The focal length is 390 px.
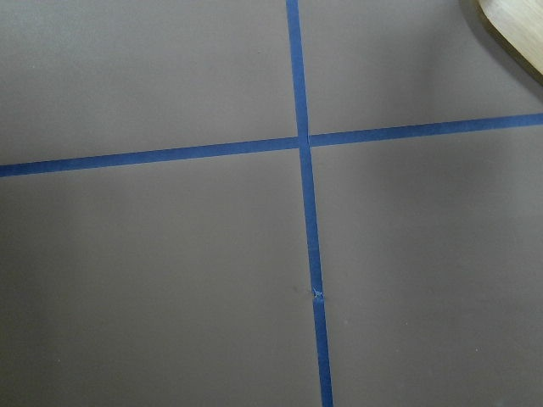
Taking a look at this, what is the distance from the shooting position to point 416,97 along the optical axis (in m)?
0.332

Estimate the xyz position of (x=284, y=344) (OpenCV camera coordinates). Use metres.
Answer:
(0.011, 0.121, 0.344)

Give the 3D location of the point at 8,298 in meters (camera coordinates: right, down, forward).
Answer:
(-0.234, 0.082, 0.349)

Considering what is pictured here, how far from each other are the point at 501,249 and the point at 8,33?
18.22 inches

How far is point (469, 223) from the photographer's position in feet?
1.101

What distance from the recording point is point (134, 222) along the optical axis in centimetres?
34.4

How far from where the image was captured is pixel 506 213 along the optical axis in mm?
334

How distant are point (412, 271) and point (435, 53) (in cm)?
18.5

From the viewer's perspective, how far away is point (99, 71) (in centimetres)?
33.9

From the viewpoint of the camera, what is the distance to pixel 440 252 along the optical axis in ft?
1.106

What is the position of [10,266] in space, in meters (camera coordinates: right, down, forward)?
(-0.231, 0.054, 0.348)

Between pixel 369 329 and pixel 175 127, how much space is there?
24.2 cm

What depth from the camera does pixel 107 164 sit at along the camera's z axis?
13.46 inches

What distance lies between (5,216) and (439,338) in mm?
393

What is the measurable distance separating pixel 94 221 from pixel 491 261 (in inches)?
13.54

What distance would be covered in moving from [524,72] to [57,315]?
1.487ft

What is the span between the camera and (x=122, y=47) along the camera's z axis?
0.337 metres

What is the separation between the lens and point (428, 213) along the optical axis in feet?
1.103
